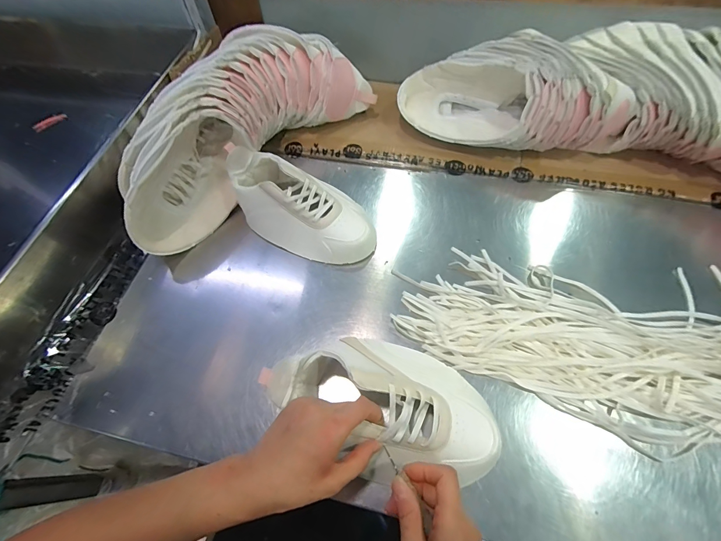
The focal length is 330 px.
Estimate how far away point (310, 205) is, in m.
0.464
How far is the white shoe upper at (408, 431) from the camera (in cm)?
36.3
